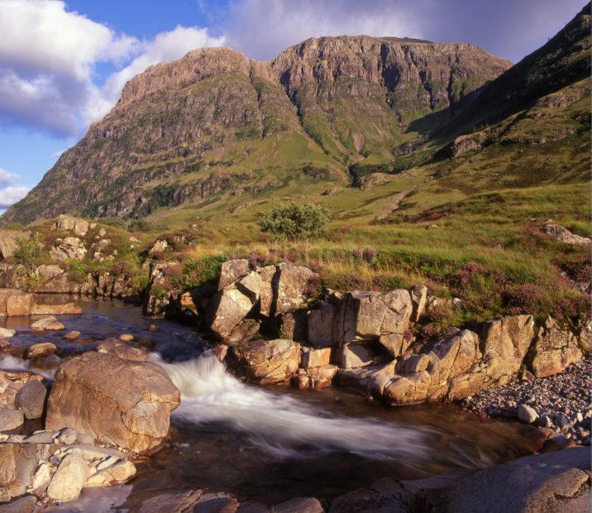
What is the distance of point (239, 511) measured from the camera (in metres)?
6.95

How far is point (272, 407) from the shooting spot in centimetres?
1305

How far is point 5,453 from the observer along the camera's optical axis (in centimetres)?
805

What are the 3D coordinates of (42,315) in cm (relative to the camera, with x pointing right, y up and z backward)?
(-1556, -363, -2338)

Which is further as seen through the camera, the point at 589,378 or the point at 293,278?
the point at 293,278

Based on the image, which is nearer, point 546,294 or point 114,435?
point 114,435

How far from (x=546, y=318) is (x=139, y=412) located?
14162 millimetres

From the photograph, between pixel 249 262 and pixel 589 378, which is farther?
pixel 249 262

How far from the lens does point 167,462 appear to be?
9422mm

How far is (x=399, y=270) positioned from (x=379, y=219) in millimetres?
56728

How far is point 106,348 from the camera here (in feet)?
50.1

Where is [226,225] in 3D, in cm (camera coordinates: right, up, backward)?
(-963, 433, -5309)

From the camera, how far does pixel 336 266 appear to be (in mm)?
19656

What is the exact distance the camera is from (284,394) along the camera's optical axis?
1388cm

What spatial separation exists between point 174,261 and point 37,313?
29.8 feet

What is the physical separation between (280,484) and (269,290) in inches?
410

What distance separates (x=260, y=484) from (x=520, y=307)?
38.0 ft

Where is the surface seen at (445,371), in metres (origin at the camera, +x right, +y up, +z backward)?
(5.18, -3.97, -13.21)

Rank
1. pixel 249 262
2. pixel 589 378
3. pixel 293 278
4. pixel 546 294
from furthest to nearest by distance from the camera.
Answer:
pixel 249 262
pixel 293 278
pixel 546 294
pixel 589 378

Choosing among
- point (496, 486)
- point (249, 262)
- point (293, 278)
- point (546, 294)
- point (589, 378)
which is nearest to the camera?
point (496, 486)

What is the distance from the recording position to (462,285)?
16469mm

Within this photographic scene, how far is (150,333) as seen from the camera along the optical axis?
2003 centimetres

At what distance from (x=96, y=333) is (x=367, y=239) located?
2150 centimetres
